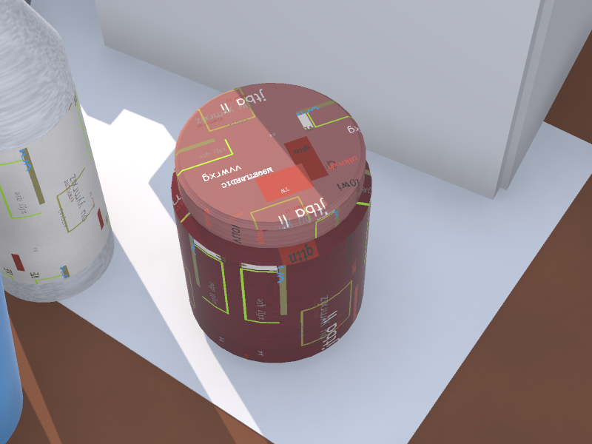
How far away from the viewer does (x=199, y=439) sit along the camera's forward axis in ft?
1.374

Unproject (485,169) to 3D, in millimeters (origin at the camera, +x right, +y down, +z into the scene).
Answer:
(87, -24, 476)

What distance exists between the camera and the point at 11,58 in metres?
0.356

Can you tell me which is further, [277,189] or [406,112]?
[406,112]

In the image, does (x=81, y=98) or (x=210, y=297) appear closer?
(x=210, y=297)

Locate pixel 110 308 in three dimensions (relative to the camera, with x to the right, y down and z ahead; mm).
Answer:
(-81, 38, 455)

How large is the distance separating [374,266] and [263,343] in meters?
0.074

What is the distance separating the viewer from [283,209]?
1.192 ft

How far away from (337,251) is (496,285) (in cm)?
11.0

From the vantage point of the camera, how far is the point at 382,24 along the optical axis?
439 mm

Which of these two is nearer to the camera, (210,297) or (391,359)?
(210,297)

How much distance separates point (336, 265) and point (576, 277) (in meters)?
0.134

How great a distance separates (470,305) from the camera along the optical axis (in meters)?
0.455

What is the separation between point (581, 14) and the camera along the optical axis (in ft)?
1.605

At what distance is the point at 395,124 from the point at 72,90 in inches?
6.32

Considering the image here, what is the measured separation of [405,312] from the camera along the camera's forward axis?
0.453 metres

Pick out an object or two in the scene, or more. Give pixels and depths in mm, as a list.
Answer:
- jar [272,220]: 361 mm

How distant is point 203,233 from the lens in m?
0.379
